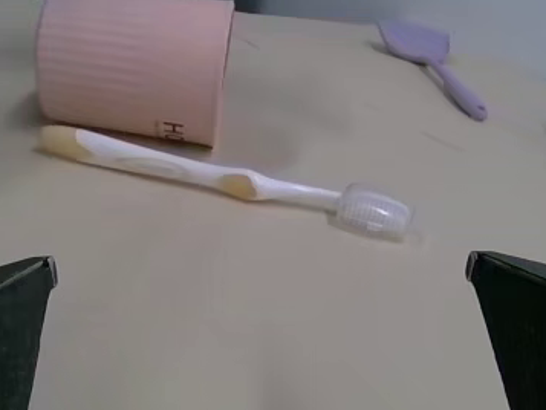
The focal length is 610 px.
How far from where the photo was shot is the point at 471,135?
47.5cm

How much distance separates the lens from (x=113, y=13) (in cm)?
29.9

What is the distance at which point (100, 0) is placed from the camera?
301mm

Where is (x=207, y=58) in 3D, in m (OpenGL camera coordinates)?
(-0.033, 0.074, -0.306)

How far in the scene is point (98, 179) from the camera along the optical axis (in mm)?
287

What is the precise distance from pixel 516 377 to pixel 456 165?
329 millimetres

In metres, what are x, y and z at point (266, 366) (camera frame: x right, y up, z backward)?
(-0.002, -0.051, -0.191)

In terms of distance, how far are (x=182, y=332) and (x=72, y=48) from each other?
0.549ft

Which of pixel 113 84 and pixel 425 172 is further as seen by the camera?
pixel 425 172

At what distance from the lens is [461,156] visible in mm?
422

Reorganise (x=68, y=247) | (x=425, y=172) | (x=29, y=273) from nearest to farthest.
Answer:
1. (x=29, y=273)
2. (x=68, y=247)
3. (x=425, y=172)

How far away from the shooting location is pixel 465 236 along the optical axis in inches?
12.04

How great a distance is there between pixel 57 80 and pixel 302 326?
0.584 feet

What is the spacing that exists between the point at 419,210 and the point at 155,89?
0.498 feet

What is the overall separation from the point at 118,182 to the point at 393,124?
245 millimetres

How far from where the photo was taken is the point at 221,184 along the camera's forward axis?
295 mm

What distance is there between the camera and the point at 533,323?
84 millimetres

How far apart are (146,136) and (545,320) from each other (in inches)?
11.03

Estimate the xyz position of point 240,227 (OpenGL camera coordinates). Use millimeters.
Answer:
(-15, -10, -272)

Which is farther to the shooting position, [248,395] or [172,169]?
[172,169]

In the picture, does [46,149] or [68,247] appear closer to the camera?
[68,247]

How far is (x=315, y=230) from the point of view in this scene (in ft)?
0.926

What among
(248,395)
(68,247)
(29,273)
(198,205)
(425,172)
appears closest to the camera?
(29,273)
